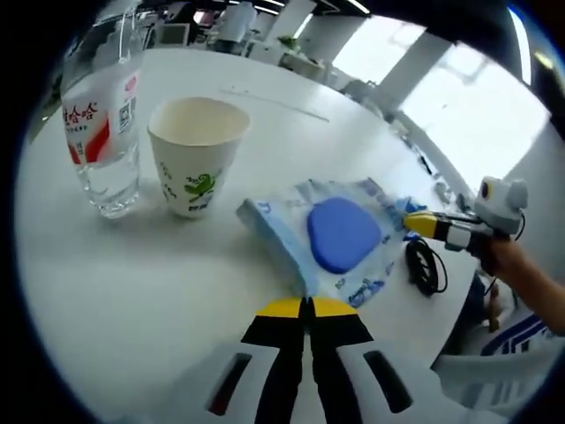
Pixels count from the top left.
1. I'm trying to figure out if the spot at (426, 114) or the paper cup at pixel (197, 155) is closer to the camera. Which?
Of the paper cup at pixel (197, 155) and the spot at (426, 114), the one nearer the lens is the paper cup at pixel (197, 155).
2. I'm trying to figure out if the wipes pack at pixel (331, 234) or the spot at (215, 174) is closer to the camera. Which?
Of the spot at (215, 174) and the wipes pack at pixel (331, 234), the one nearer the lens is the spot at (215, 174).
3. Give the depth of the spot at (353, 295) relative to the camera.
Relative to the camera, the spot at (353, 295) sits at a depth of 15.3 centimeters.
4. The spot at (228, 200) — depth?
The camera is separated from the spot at (228, 200) by 17.0 centimeters.
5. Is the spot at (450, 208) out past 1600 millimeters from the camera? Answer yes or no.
no
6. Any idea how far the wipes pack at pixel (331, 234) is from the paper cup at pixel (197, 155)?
The estimated distance from the paper cup at pixel (197, 155) to the wipes pack at pixel (331, 234) is 12.8 centimeters.
